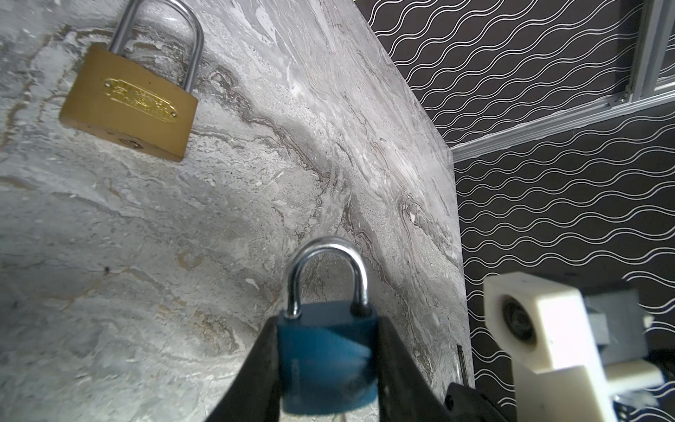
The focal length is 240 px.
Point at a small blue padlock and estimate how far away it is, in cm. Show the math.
Position in the image: (329, 334)
Edge pixels: (277, 326), (376, 324)
Apparent size = √((376 − 277)² + (326 − 324)²) = 99 px
Physical size ≈ 3.5 cm
Distance = focal length × physical size ÷ apparent size = 240 × 3.5 ÷ 99 = 8.5 cm
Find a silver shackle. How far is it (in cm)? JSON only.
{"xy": [123, 31], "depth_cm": 14.8}
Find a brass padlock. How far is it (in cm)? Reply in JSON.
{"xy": [123, 104], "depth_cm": 13.5}
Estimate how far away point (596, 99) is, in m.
0.57
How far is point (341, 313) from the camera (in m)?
0.09
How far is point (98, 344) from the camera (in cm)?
12.2
